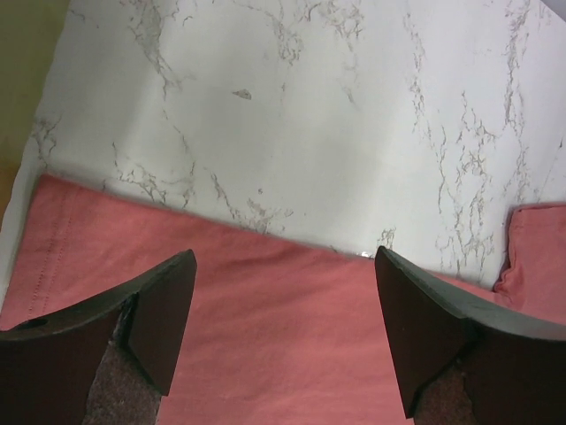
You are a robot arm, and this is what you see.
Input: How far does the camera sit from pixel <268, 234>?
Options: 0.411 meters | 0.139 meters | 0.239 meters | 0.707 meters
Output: 0.239 meters
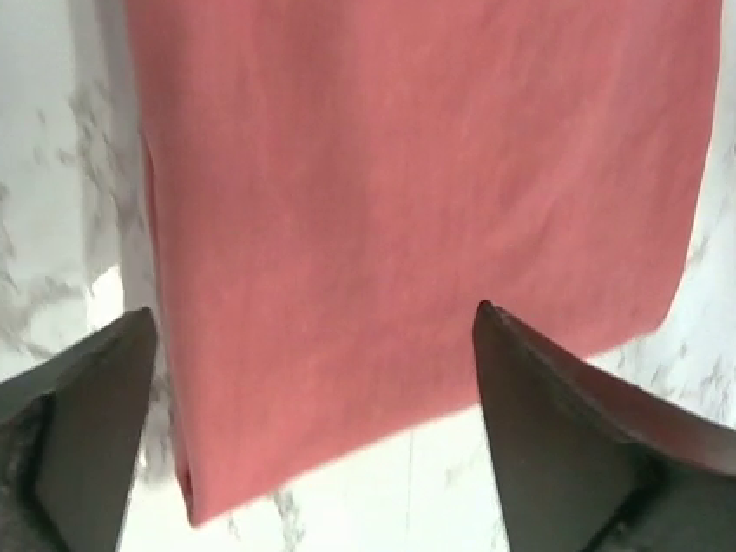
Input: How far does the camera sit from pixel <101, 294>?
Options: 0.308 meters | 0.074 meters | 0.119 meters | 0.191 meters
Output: 0.191 meters
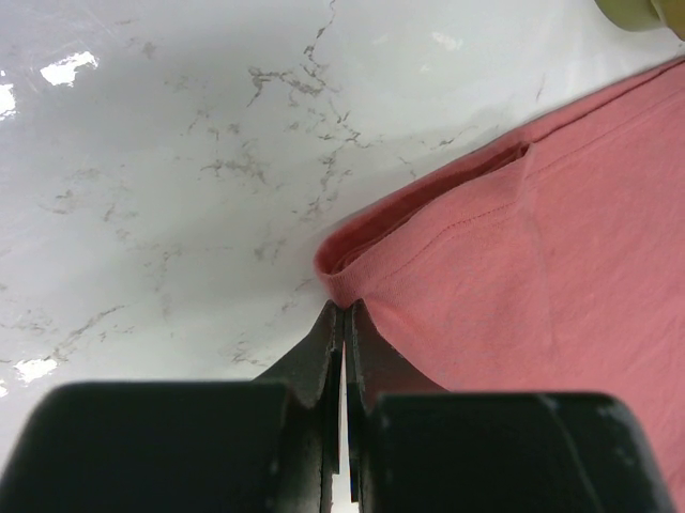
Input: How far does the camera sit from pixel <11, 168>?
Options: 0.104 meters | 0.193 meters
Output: 0.104 meters
